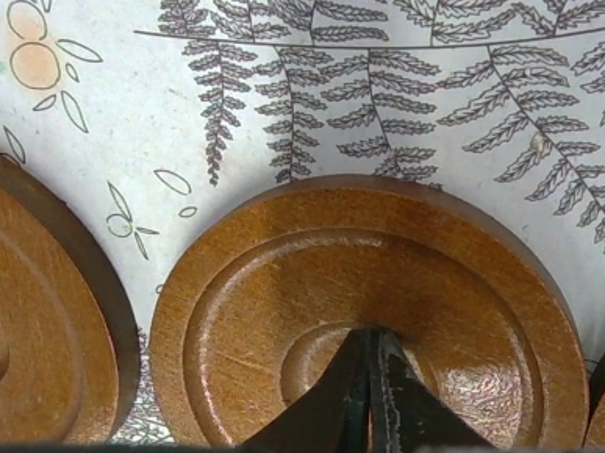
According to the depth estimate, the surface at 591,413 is 13.3 cm from the camera.
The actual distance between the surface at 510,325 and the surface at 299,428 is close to 6.6 cm.
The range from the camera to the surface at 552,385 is 13.1 cm.
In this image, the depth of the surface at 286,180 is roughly 14.4 cm.
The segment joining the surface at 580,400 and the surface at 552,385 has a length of 0.8 cm.
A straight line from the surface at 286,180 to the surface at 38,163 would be 6.5 cm long.
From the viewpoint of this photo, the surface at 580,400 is 13.2 cm away.
